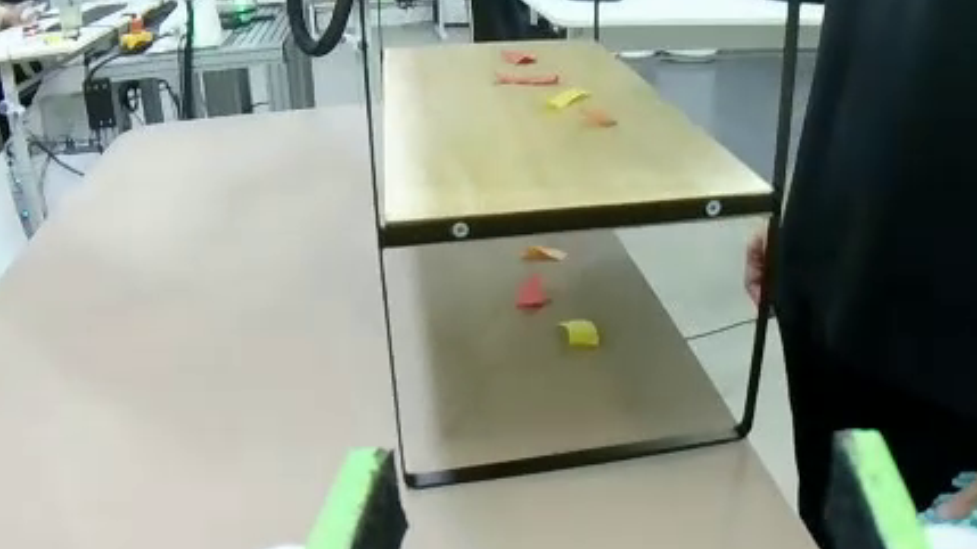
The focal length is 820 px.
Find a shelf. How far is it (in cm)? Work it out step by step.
Location: (549, 133)
Opposite edges: (377, 148), (690, 122)
Size in pixels = √((690 - 377)² + (148 - 122)²) = 314 px
Physical size ≈ 20.0 cm
Depth = focal length · physical size / size in pixels = 820 · 20.0 / 314 = 52.2 cm
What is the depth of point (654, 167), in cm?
45.1
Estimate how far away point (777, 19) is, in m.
1.908
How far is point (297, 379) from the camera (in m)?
0.538
